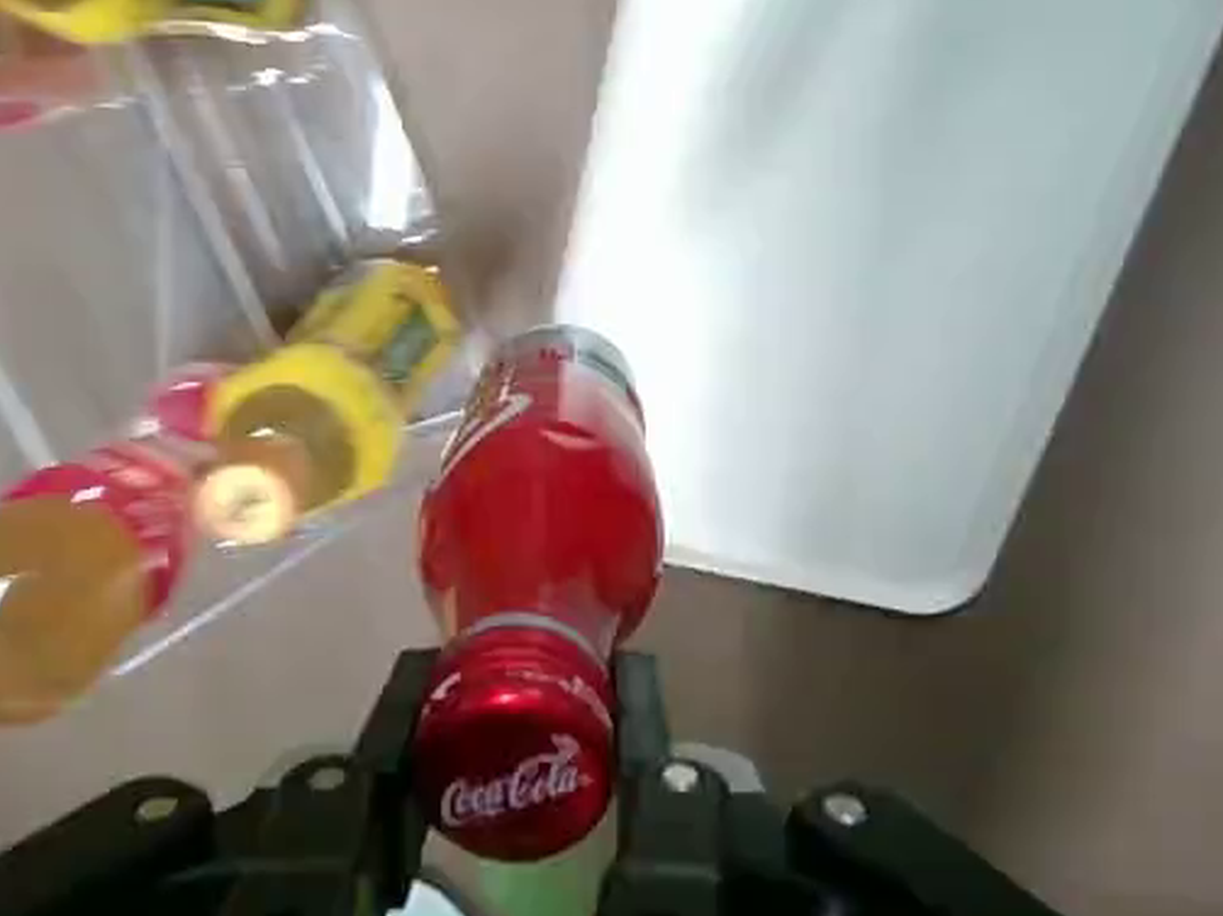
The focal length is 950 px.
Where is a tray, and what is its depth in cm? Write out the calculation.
Location: (895, 162)
Edges: (590, 139), (1118, 267)
Span in pixels = sqrt((1118 - 590)^2 + (267 - 139)^2) = 543 px
Physical span ≈ 27.0 cm
Distance = focal length * physical span / span in pixels = 950 * 27.0 / 543 = 47.2 cm
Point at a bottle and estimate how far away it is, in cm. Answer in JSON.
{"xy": [537, 505], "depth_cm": 17.5}
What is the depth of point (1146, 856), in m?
0.599
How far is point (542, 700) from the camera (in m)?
0.122
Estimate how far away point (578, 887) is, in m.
0.632
